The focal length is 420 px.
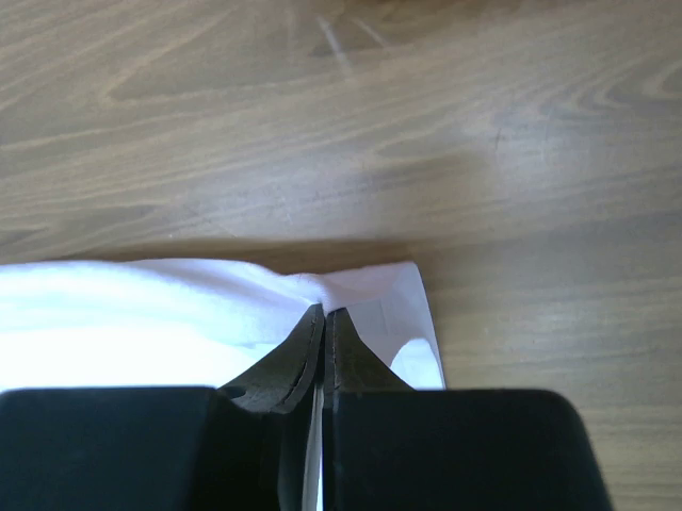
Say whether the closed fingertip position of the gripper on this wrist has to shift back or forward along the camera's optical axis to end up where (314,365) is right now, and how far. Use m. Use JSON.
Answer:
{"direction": "back", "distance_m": 0.058}

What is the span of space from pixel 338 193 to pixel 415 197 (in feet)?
0.14

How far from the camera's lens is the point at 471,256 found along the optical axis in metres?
0.21

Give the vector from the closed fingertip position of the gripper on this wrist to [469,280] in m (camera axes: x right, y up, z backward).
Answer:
(0.070, 0.008, -0.068)

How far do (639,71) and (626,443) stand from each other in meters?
0.18

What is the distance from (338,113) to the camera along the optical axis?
0.22 m

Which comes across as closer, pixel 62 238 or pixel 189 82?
pixel 189 82

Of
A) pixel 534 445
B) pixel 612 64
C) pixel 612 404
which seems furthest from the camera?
pixel 612 404

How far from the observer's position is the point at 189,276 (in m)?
0.26

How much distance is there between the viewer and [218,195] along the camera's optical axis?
0.815 ft

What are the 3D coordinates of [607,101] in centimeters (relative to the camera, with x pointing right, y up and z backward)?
(11.9, 7.1, -18.7)

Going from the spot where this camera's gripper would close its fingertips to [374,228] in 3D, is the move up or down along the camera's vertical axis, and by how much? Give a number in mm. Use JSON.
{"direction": "up", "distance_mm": 35}

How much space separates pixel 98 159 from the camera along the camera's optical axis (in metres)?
0.27

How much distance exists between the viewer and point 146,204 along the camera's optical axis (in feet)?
0.86

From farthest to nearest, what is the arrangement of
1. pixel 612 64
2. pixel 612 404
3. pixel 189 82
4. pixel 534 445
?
pixel 189 82 > pixel 612 404 > pixel 612 64 > pixel 534 445

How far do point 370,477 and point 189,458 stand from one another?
0.043 feet

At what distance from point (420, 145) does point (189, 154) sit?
0.14m

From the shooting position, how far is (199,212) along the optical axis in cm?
25.4

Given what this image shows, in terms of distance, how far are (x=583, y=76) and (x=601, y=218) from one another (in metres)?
0.07

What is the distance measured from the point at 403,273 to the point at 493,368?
71mm

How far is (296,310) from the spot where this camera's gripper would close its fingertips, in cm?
8.7

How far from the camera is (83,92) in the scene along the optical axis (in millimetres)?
262

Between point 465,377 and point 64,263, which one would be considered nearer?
point 465,377

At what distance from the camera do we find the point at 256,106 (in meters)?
0.23

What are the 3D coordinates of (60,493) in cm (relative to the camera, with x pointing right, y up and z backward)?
(-2.0, -1.6, -2.9)

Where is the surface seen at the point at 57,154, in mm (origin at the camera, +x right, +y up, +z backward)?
(-189, 69, -276)
